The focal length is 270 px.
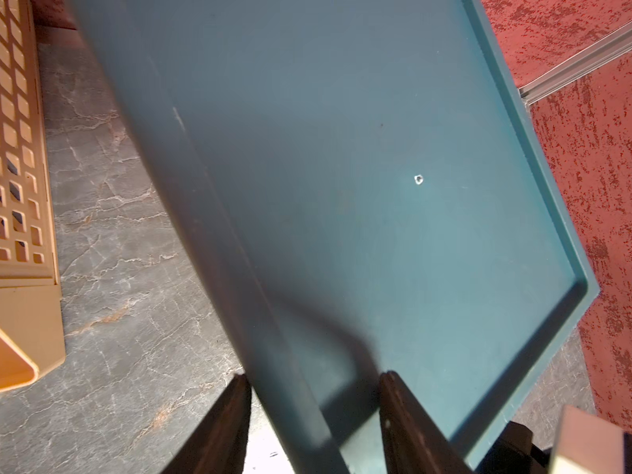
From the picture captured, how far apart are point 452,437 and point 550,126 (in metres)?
0.73

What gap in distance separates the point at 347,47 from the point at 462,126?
0.225ft

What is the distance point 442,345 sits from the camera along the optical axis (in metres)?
0.11

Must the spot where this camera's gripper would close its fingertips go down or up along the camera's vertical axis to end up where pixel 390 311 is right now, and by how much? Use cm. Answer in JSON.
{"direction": "up", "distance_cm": 2.3}

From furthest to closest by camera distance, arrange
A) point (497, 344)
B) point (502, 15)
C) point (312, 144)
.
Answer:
point (502, 15) → point (497, 344) → point (312, 144)

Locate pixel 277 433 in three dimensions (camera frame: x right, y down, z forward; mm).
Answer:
(-11, 53, 77)

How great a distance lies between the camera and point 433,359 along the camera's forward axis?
0.11m

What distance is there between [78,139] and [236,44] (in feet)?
0.86

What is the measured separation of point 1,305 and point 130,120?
18.4 cm

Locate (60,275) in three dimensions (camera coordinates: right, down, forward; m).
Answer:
(-0.229, 0.032, 0.237)

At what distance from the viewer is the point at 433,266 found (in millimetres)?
115

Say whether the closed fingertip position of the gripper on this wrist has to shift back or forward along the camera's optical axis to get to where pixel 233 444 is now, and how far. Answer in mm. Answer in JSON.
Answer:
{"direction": "back", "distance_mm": 21}

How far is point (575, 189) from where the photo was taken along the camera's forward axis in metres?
0.56

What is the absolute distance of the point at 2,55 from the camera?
0.20 meters

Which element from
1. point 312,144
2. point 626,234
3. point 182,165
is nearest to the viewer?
point 182,165

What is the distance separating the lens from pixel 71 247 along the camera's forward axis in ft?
0.80

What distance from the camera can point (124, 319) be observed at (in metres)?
0.25

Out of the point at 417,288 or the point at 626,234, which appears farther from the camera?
the point at 626,234

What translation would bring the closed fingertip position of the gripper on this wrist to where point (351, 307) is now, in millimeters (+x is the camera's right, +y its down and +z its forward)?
(13, -26, 0)

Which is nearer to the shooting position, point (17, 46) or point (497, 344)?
point (497, 344)

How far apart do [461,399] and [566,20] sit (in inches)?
23.06

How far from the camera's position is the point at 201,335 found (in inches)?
10.82

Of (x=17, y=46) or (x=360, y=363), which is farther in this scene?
(x=17, y=46)

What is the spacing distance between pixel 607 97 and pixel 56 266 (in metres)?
0.87

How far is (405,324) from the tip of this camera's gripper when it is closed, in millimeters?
41

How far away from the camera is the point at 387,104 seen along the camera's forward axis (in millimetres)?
117

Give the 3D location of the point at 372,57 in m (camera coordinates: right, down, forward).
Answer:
(0.025, -0.074, 0.117)
